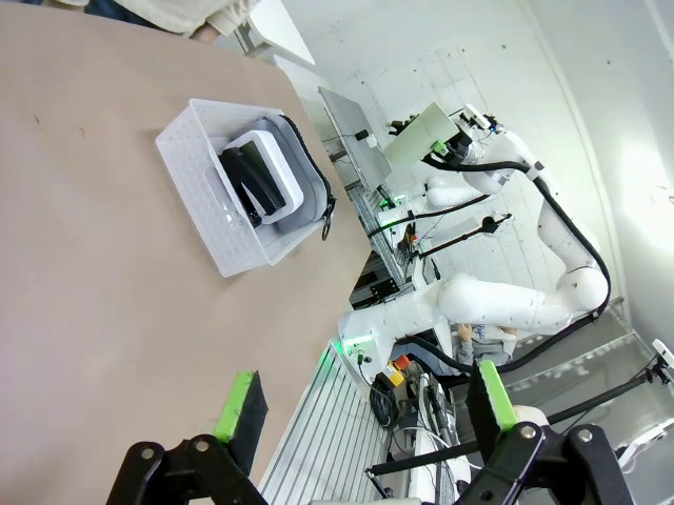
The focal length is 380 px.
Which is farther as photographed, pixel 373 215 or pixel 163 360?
pixel 373 215

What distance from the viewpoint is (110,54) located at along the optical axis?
1.225ft

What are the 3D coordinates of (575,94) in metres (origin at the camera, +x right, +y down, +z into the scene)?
(1.862, -1.282, 2.381)

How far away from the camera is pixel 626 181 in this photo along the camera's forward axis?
2244 mm

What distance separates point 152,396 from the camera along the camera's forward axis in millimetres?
292

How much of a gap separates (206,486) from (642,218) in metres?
3.171

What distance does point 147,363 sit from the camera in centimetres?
30.2

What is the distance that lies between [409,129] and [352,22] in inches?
93.48

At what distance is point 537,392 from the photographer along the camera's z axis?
290.5 centimetres

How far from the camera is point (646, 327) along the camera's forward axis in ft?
8.854

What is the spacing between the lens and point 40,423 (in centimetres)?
18.8

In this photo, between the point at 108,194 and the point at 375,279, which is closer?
the point at 108,194

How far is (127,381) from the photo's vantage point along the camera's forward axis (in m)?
0.274

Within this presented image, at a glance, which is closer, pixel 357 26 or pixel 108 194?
pixel 108 194

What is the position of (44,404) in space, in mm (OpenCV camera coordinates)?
(-205, 103, 197)

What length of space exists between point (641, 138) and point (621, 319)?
207.0 centimetres

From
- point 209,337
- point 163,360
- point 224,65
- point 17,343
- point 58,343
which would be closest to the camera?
point 17,343

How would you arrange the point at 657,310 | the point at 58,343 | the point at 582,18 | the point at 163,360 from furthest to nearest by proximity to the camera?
the point at 657,310 > the point at 582,18 > the point at 163,360 > the point at 58,343

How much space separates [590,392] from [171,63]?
137.97 inches

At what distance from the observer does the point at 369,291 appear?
6.757 feet

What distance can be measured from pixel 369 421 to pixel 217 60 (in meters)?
0.932

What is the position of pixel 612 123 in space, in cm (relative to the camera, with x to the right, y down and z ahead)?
(192.2, -94.0, 205.7)

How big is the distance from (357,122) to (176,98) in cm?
191.3
